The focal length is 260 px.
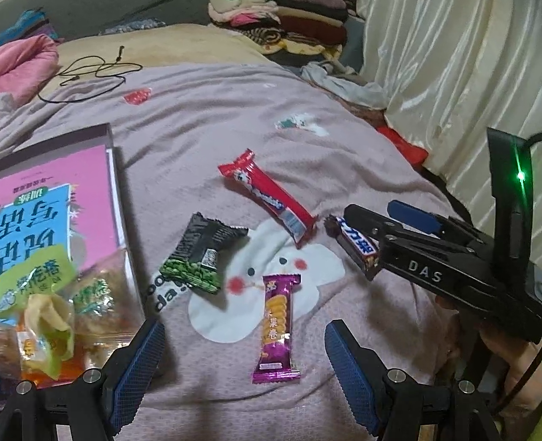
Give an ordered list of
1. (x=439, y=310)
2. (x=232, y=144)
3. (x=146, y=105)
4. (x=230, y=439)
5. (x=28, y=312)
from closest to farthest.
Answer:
(x=28, y=312) < (x=230, y=439) < (x=439, y=310) < (x=232, y=144) < (x=146, y=105)

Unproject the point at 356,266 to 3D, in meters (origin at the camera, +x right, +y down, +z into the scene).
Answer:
(0.087, 0.044, 0.249)

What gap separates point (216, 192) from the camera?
0.854ft

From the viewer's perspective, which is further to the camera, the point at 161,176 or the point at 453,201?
the point at 453,201

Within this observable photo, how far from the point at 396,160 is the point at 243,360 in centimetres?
39.7

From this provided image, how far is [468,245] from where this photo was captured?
168 mm

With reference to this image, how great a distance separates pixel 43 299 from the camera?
10.8 centimetres

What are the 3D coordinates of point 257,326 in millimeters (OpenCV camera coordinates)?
(-10, 82, 190)

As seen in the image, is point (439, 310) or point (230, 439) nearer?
point (230, 439)

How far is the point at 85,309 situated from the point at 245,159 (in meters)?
0.194

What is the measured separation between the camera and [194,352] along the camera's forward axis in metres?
0.165

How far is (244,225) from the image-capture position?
0.783ft

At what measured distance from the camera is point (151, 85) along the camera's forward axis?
17.55 inches

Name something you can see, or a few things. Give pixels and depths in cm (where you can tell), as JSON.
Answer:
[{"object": "purple wafer", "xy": [276, 328], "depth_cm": 17.3}, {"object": "box", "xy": [110, 167]}]

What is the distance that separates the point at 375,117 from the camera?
1.297 m

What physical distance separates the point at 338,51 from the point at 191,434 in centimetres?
199.4

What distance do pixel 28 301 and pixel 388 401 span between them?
0.191 meters

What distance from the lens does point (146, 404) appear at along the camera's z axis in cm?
12.3
